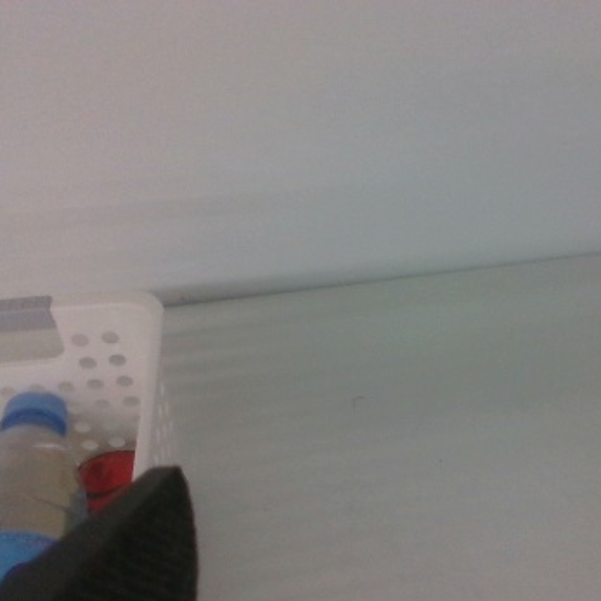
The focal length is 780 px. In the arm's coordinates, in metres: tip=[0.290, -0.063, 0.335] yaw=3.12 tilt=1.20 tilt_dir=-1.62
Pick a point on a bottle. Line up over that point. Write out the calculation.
Bottle: at (18, 508)
Going straight down, the gripper lands: below the image
Error right in the image ≈ -0.173 m
Error up in the image ≈ 0.137 m
Image right, in the arm's axes = (cos(yaw), sin(yaw)) = (cos(3.12), sin(3.12)) = (-1.000, 0.022)
Image up, in the arm's axes = (-sin(yaw), cos(yaw)) = (-0.022, -1.000)
Move = error right × image right + error up × image up = -0.173 × (-1.000, 0.022) + 0.137 × (-0.022, -1.000) = (0.170, -0.141) m
New position = tip + move = (0.290, -0.063) + (0.170, -0.141) = (0.460, -0.204) m
Length of the move = √(0.170² + (-0.141)²) = 0.221 m
Already lined up (within 0.02 m)? 0.221 ≥ 0.02, so no
